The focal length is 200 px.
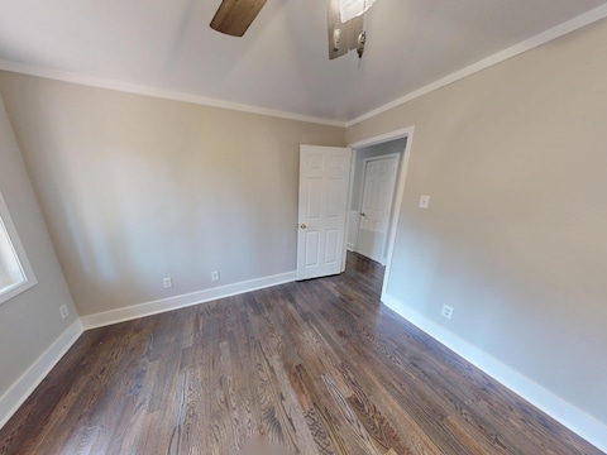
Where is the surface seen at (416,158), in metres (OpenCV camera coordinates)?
(1.04, -0.68, 2.14)

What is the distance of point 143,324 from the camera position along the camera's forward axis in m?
1.90

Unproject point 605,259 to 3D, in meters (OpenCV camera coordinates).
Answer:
(1.63, 0.18, 1.35)

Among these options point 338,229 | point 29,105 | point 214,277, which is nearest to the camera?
point 29,105

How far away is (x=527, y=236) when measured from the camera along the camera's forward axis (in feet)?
5.19

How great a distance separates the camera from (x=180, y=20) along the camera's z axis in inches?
42.7

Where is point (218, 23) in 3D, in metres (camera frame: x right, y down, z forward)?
(-0.45, -1.02, 0.95)

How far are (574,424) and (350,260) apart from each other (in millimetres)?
2475

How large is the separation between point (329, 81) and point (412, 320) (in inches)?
98.7

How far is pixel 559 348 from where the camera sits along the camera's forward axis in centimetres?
151

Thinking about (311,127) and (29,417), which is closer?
(29,417)

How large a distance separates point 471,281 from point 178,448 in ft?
7.79

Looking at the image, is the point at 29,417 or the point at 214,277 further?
the point at 214,277

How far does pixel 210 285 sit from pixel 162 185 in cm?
127

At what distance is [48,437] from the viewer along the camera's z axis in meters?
1.00

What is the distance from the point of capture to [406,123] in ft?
7.19

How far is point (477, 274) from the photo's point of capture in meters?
1.85

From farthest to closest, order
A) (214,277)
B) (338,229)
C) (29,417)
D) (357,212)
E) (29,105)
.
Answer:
(357,212)
(338,229)
(214,277)
(29,105)
(29,417)

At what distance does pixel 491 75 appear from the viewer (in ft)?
5.38

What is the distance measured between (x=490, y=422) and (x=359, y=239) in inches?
111

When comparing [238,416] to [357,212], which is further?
[357,212]

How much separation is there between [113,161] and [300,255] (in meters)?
2.29

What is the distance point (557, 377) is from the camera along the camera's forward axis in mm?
1532
